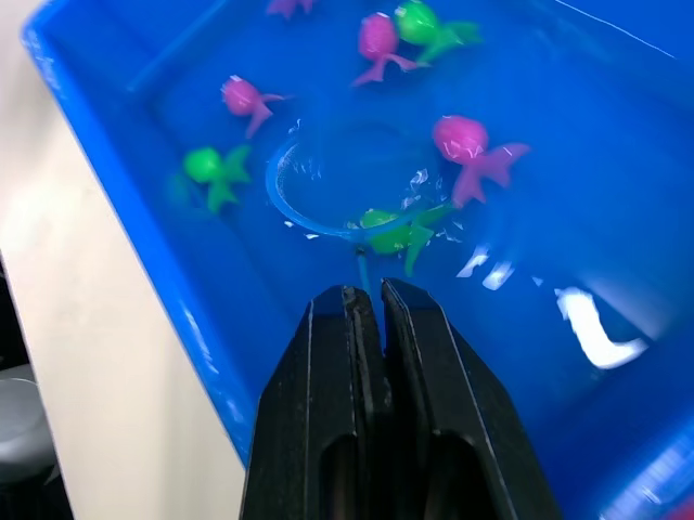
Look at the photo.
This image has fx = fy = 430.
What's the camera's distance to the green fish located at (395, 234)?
~15.2 cm
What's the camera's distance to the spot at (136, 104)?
~21.5 cm
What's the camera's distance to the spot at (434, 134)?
~15.9 cm
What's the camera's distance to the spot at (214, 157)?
~18.3 cm
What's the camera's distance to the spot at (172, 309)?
~11.4 cm
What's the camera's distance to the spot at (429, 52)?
~17.5 cm
